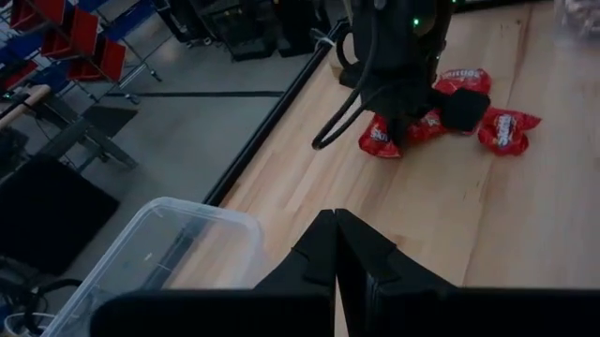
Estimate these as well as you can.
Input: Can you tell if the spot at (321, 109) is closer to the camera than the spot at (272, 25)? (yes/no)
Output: Yes
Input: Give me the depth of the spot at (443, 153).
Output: 0.414m
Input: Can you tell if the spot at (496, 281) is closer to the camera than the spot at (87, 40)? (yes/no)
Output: Yes
